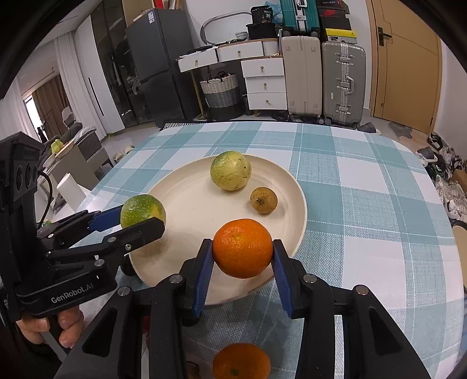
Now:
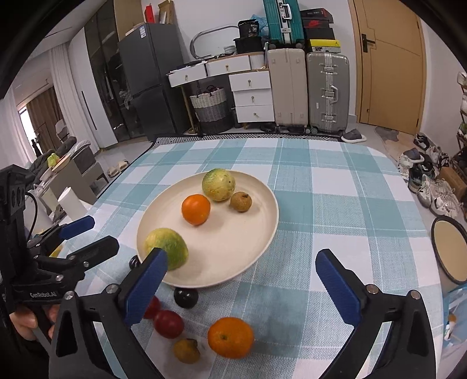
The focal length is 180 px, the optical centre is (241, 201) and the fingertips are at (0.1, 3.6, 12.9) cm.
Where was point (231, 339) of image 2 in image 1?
[242, 374]
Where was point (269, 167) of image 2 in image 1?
[289, 153]
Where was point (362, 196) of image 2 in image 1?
[393, 194]
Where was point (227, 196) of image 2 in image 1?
[241, 184]
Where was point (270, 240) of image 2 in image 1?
[298, 244]
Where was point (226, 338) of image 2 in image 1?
[237, 374]
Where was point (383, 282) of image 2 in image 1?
[416, 296]
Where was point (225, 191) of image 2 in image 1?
[239, 178]
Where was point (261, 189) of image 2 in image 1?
[283, 178]
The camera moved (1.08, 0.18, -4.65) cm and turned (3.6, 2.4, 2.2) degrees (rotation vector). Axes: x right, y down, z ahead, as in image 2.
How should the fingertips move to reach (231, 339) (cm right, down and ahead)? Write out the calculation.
Match in image 1: (242, 374)
Lens distortion: too large to triangulate
Depth ~ 11.2 cm
Right of the camera ~ -0.9 cm
Down from the camera ~ 11.0 cm
From the fingertips = (right, down, depth) - fingertips = (-0.9, 11.0, 11.2) - (0.1, 3.6, 12.9) = (-1.0, 7.4, -1.7) cm
Is that point where the fingertips would close? no
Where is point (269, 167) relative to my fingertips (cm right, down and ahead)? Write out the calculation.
Match in image 1: (289, 153)
Lens distortion: too large to triangulate
Depth ~ 33.0 cm
Right of the camera ~ 5.1 cm
Down from the camera ~ -6.5 cm
From the fingertips = (right, down, depth) - fingertips = (5.1, -6.5, 33.0) - (0.1, 3.6, 12.9) = (5.0, -10.1, 20.1) cm
Is that point where the fingertips would close? no
